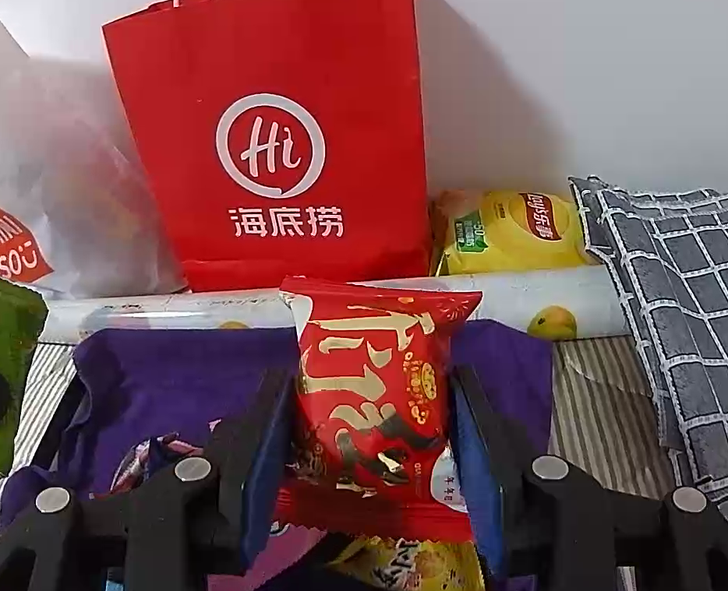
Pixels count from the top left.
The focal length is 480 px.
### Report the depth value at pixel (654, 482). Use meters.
About 0.259 meters.

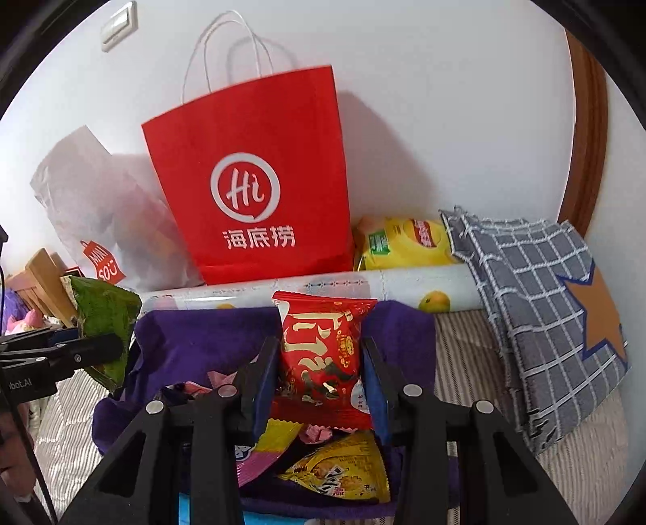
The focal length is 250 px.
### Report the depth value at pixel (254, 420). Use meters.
About 0.069 meters.

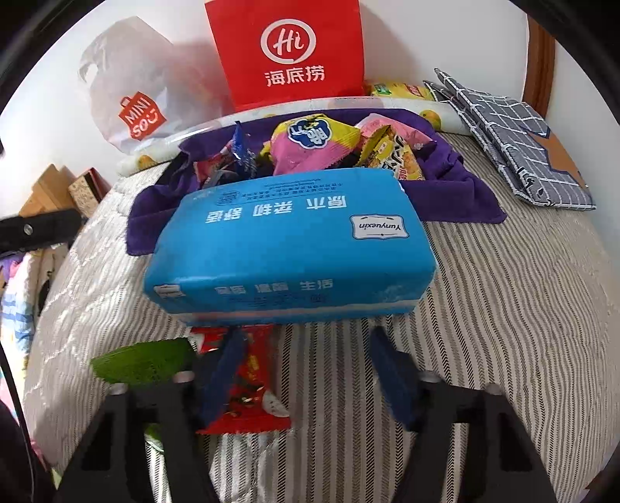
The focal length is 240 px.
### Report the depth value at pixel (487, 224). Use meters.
About 0.177 meters.

